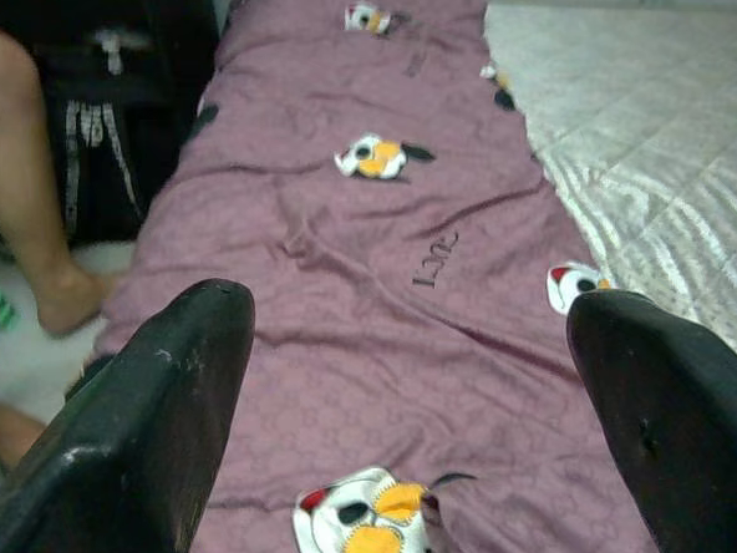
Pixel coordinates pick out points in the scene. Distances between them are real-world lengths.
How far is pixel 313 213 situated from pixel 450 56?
488 millimetres

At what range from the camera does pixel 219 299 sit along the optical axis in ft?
0.29

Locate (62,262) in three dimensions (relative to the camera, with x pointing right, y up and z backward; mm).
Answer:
(-541, 25, -909)

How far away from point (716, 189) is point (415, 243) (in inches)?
17.34

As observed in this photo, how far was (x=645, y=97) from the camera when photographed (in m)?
0.86

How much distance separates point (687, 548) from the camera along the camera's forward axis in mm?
66

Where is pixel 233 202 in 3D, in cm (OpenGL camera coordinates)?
(-15.7, 8.6, -59.4)

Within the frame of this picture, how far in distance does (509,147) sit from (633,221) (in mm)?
187

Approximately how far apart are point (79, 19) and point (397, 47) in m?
0.57

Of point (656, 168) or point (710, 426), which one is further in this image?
point (656, 168)

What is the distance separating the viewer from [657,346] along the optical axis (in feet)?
0.23

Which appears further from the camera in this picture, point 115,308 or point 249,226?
point 249,226

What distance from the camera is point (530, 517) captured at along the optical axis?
28.6 cm

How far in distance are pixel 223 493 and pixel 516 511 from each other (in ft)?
0.64

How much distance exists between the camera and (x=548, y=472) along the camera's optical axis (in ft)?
0.97

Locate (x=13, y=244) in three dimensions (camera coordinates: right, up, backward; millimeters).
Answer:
(-599, 54, -867)

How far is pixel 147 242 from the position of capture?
567mm

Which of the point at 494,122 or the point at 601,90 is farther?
the point at 601,90

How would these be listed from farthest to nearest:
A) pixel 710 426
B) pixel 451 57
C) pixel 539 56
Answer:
1. pixel 539 56
2. pixel 451 57
3. pixel 710 426

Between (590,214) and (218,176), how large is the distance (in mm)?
466

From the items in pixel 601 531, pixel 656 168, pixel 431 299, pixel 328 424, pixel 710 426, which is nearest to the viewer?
pixel 710 426

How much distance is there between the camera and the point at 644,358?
0.242 ft

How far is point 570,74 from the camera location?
3.020ft
